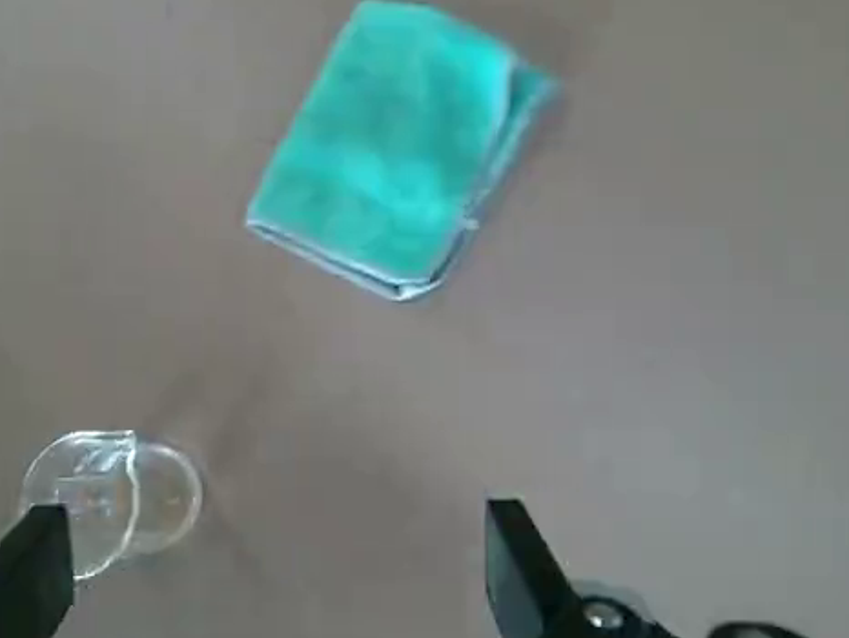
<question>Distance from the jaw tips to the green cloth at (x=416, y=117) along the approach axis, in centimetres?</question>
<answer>22.9 centimetres ahead.</answer>
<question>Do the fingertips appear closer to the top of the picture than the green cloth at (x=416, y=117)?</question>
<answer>No.</answer>
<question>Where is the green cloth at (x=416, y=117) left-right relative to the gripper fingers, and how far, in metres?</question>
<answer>Maybe 0.057 metres right.</answer>
